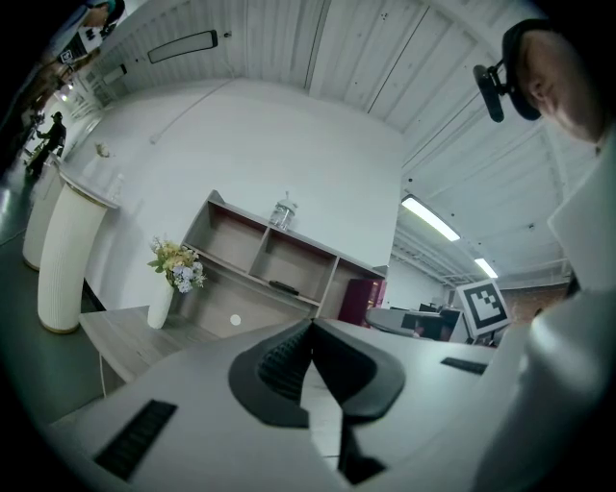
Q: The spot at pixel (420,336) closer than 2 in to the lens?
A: nope
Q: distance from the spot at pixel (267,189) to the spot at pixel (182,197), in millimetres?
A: roughly 490 mm
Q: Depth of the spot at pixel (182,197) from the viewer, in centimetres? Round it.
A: It's about 63 cm away.
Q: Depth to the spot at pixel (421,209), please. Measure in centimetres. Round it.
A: 148 cm, roughly.
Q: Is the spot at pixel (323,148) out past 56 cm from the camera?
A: yep
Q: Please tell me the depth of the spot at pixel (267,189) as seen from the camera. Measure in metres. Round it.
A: It's roughly 0.73 m from the lens.
